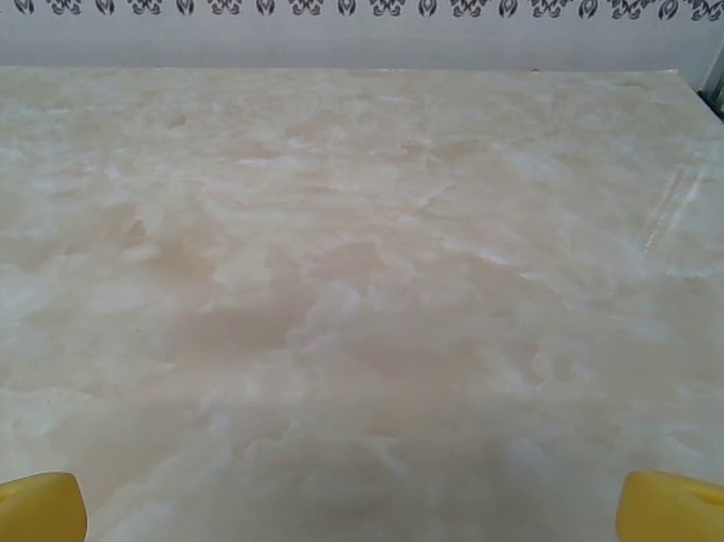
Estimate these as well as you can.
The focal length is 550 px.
> Find the distance between point [39, 80] and the camera. Give it in cm.
Roughly 40.1 cm from the viewpoint.
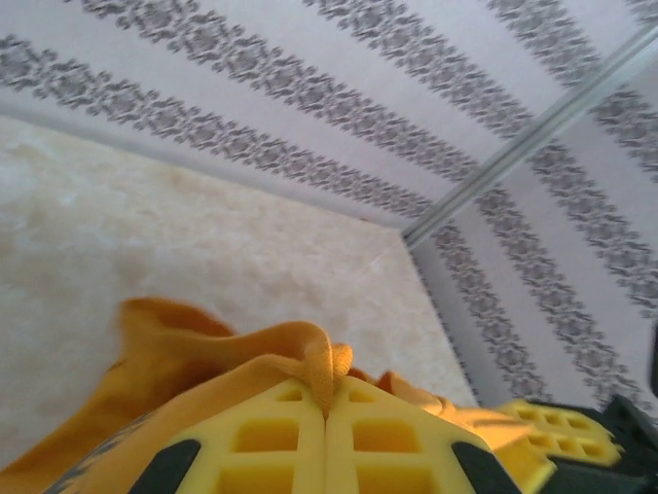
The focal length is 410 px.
> Find the distance between point [205, 246] and the camera. Give it in cm.
Roughly 57.9 cm from the viewpoint.
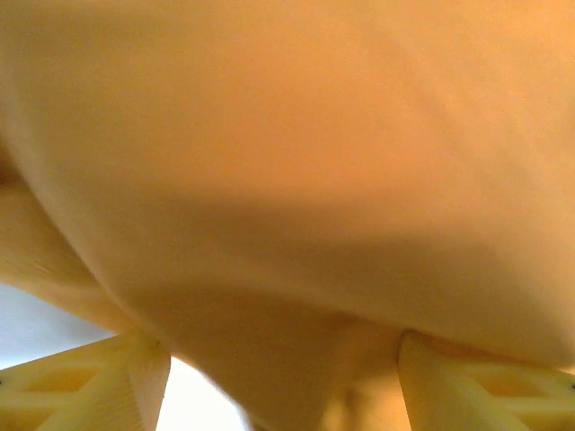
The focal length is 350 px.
> Find the distance between point [437, 365] and the camera. Give it in cm.
Roughly 7.3 cm from the viewpoint.
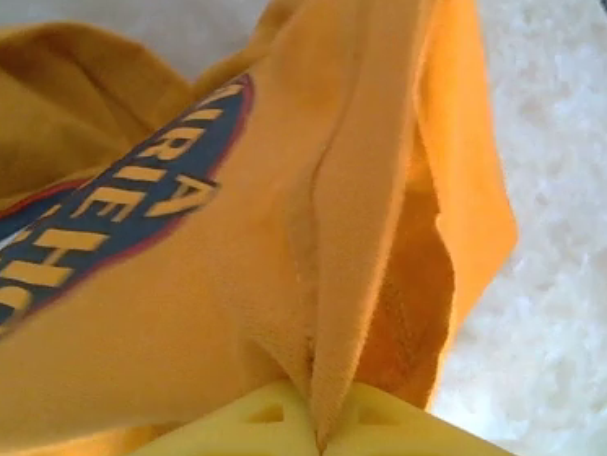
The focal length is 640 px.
> Find the distance between point [585, 453] and the camera. Give it in cm.
Roughly 42.0 cm from the viewpoint.
